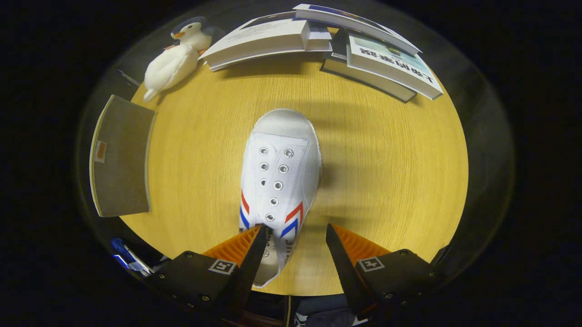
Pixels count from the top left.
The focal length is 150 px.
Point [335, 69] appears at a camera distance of 7in.
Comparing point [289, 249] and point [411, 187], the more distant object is point [411, 187].
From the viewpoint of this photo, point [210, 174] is 8in away.
